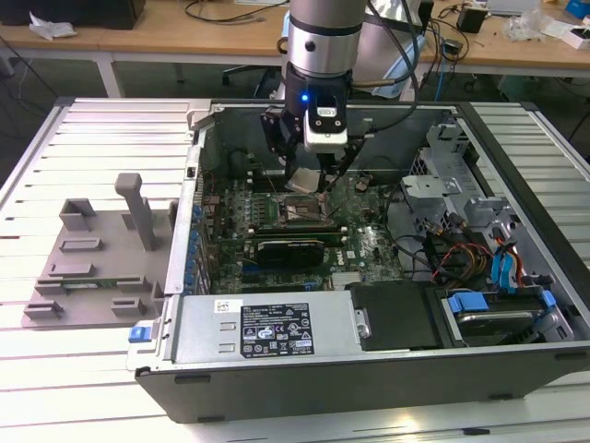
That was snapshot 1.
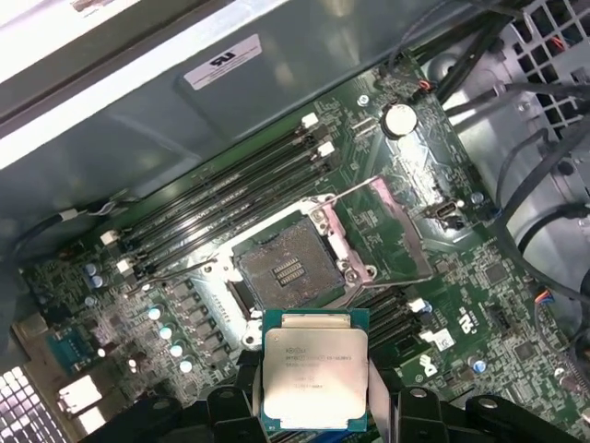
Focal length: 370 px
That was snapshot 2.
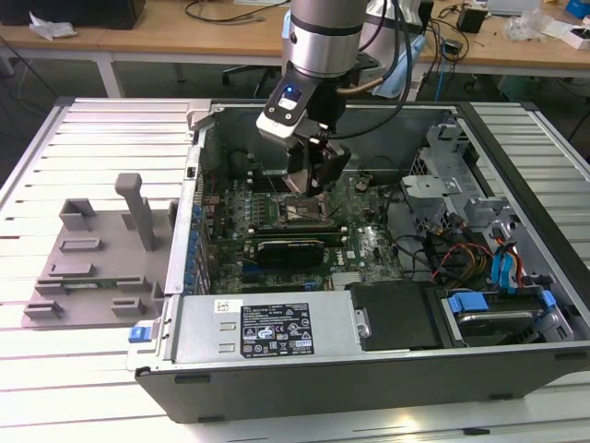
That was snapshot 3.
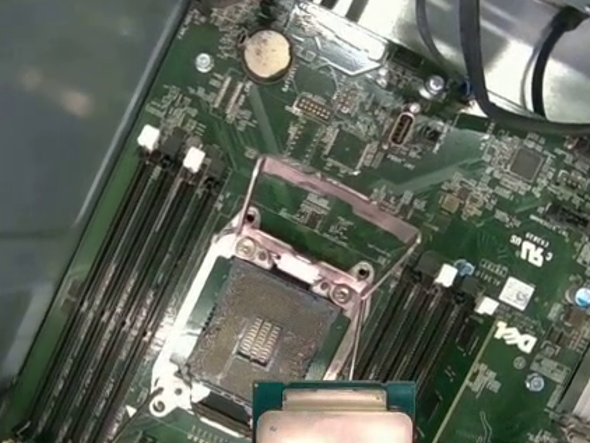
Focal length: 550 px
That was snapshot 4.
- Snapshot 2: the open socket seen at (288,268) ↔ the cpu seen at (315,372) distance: 4 in
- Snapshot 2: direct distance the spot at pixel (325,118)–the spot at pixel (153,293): 7 in
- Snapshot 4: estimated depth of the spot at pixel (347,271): 10 in
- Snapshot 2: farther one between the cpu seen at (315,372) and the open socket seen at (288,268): the open socket
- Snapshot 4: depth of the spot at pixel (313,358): 10 in
